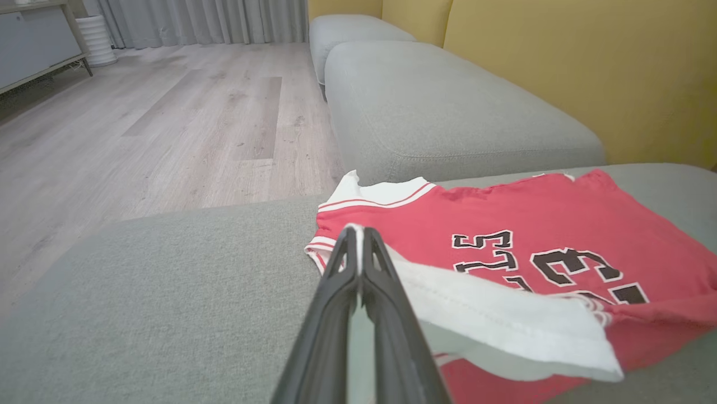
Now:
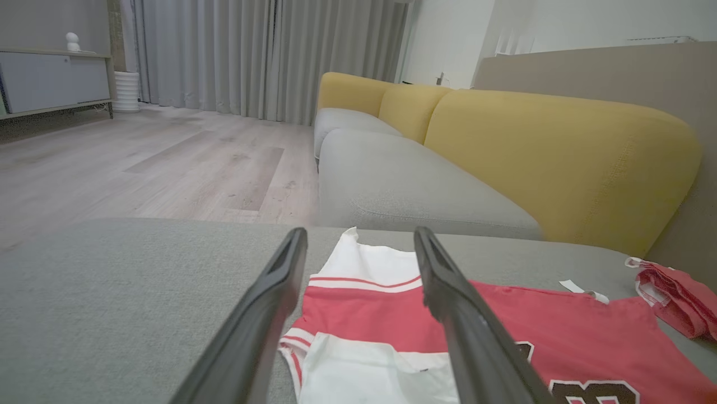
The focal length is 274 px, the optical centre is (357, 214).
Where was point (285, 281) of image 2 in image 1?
on the gripper
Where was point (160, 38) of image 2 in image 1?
out of view
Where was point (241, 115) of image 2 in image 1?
[225, 43]
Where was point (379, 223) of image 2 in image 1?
[419, 168]
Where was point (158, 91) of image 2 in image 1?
[130, 32]
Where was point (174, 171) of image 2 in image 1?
[173, 126]
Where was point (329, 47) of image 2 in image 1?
out of view
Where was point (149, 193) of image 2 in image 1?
[155, 157]
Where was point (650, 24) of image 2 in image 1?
out of view
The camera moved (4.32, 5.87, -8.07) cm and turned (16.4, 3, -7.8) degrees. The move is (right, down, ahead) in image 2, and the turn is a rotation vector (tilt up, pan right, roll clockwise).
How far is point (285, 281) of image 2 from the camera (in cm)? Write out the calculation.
In image 1: it moves with the camera, so can't triangulate
Estimated depth ≈ 8.1 cm
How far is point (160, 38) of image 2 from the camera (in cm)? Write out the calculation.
In image 1: out of view, so can't triangulate
Estimated depth ≈ 294.2 cm
